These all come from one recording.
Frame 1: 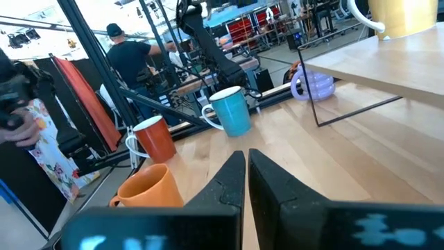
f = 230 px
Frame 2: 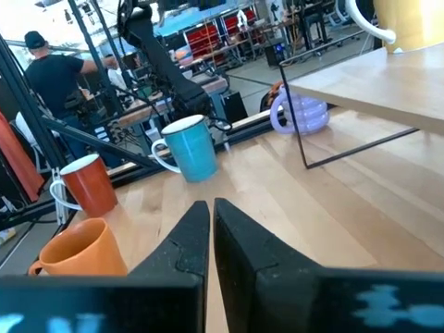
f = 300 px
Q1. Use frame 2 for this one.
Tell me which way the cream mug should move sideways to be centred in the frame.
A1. left

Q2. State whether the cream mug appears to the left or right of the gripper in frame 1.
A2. right

